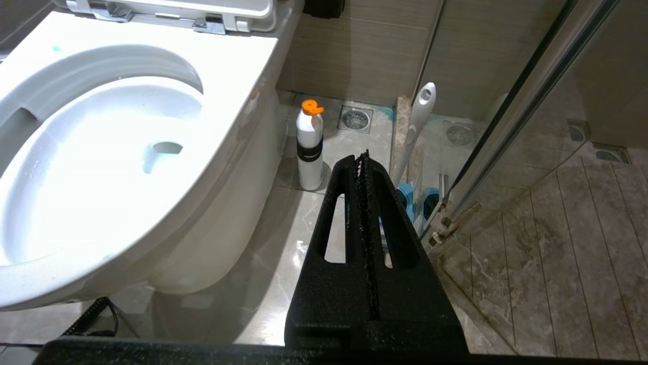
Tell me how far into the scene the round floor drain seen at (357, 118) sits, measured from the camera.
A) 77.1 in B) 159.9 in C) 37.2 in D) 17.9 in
C
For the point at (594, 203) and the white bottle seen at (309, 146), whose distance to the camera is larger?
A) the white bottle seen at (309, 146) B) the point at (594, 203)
B
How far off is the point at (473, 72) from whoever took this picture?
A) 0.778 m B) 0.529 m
A
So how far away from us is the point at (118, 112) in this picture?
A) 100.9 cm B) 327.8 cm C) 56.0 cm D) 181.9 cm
C
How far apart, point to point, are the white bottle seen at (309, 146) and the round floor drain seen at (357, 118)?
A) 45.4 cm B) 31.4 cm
B
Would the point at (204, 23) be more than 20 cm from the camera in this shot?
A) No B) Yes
B
